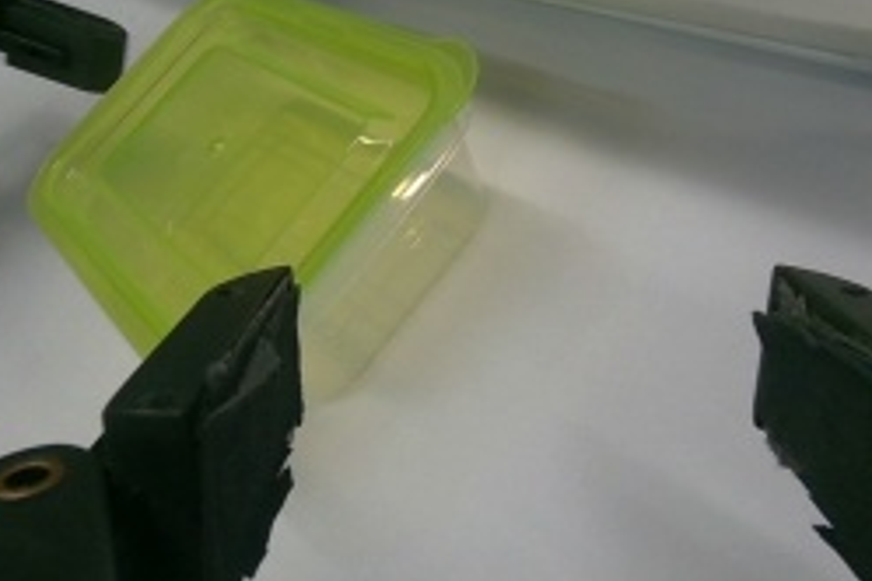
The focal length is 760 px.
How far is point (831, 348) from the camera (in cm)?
8.3
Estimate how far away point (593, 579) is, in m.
0.167
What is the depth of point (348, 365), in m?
0.224
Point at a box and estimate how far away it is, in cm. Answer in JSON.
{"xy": [313, 92], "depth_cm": 24.1}
